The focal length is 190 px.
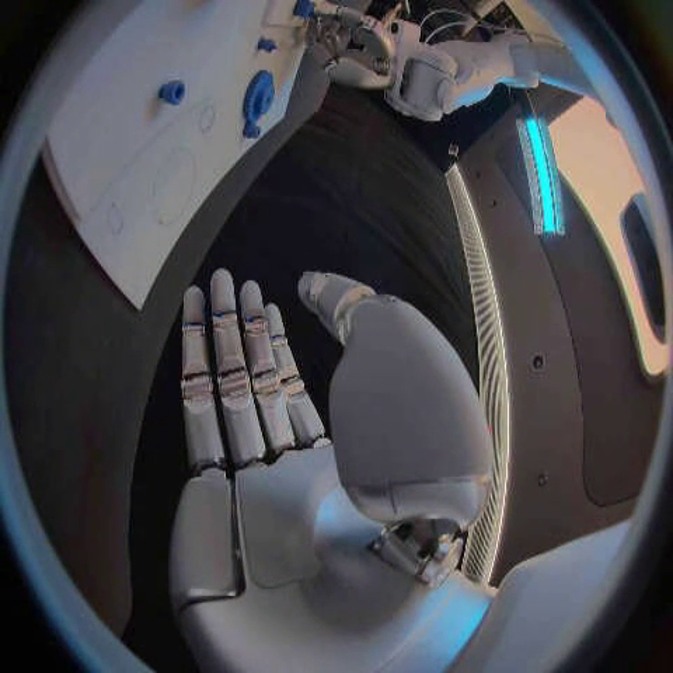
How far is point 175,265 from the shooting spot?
0.203 metres

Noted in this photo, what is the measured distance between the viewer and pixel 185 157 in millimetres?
121

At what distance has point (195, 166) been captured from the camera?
14.2cm

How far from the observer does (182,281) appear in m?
0.236

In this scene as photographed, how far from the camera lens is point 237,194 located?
30.9 cm

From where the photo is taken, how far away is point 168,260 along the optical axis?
7.18 inches

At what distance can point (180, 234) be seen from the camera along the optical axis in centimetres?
17.4

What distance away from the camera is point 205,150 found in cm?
14.4

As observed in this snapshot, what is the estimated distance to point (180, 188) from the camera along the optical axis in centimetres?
13.7

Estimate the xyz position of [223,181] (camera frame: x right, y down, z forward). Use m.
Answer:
(-0.175, -0.198, 0.238)
